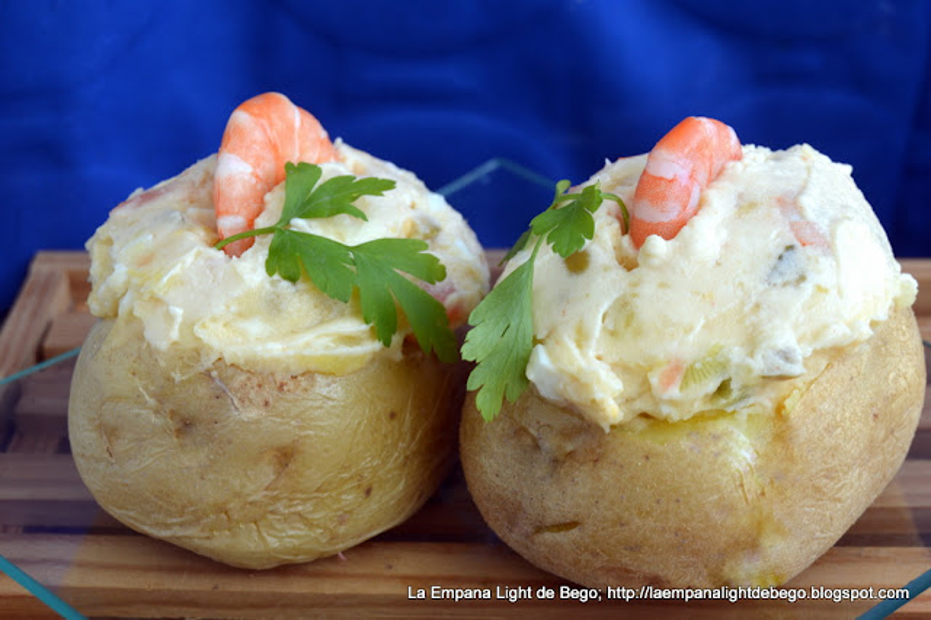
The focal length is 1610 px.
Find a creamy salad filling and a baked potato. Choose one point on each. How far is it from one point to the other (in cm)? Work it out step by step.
Creamy salad filling: pixel (242, 290), depth ≈ 30.2 cm
Baked potato: pixel (274, 347), depth ≈ 29.9 cm
Difference in the image plane ≈ 1.2 cm
Depth difference = 30.2 − 29.9 = 0.3 cm
Total distance = √(difference in the image plane² + depth difference²) = √(1.2² + 0.3²) = 1.2 cm
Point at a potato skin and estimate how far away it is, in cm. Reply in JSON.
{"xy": [700, 475], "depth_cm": 28.4}
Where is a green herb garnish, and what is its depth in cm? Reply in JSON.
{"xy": [515, 300], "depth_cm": 29.1}
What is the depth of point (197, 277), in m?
0.304
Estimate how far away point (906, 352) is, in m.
0.307
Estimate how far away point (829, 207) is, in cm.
30.0
